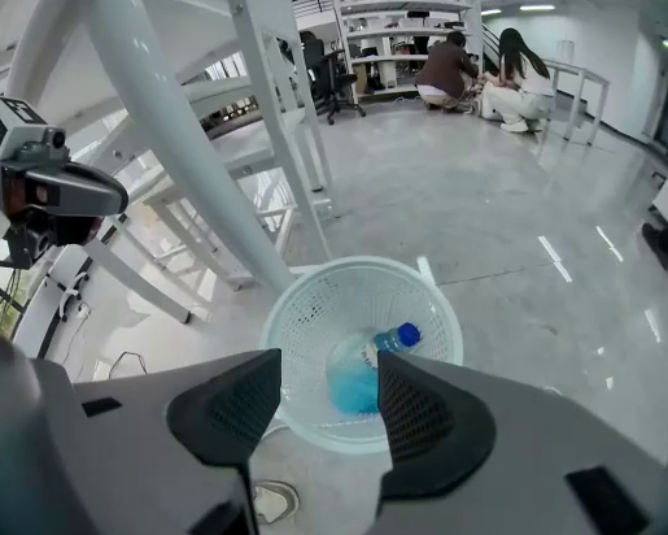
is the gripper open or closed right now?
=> open, with a gap between the fingers
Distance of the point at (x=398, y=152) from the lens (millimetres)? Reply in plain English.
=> 1111 mm or so.
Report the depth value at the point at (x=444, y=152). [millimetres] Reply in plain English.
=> Estimated at 1018 mm.
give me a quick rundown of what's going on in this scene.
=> a gripper is pointed down over a white perforated basket on a shiny grey floor, with a blue-capped plastic bottle inside it. white furniture frames stand on the left, along with part of another device. in the background, two people are crouched down near some shelves.
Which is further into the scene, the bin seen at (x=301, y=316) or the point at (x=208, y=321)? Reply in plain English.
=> The point at (x=208, y=321) sits farther back.
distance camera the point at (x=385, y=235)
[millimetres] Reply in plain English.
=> The camera is 700 mm from the point at (x=385, y=235).
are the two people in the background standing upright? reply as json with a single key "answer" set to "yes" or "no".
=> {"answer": "no"}
